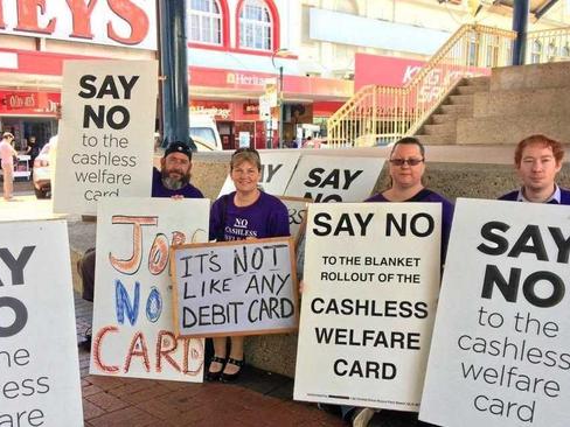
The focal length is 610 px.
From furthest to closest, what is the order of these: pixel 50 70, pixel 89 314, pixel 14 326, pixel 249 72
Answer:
pixel 249 72 > pixel 50 70 > pixel 89 314 > pixel 14 326

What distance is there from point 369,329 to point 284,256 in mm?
725

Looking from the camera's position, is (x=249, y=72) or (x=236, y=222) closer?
(x=236, y=222)

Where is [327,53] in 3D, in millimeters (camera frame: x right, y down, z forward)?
(2254, -8509, 32516)

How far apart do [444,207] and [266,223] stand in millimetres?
1144

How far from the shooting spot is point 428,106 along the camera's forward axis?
14155mm

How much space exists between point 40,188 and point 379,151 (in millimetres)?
10818

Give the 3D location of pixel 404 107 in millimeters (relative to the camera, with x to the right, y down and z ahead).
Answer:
(2831, -2502, 14580)

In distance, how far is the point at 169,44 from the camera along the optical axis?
25.9 feet

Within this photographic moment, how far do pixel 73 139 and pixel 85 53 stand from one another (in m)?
20.0

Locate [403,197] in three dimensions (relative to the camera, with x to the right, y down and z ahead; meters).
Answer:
(0.66, -0.09, 3.46)

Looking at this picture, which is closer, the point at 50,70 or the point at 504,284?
the point at 504,284

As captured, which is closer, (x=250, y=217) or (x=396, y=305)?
(x=396, y=305)

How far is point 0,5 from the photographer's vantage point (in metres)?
20.2

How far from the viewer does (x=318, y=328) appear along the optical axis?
3433 millimetres

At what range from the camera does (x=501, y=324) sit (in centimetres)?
293

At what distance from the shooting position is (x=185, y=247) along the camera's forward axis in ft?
12.4

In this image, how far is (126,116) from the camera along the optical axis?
459 centimetres

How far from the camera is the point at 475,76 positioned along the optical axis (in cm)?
1376

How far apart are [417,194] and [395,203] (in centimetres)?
21

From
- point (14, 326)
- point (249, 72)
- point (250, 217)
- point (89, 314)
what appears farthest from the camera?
point (249, 72)

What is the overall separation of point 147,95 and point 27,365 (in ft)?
7.85

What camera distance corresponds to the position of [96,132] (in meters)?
4.64
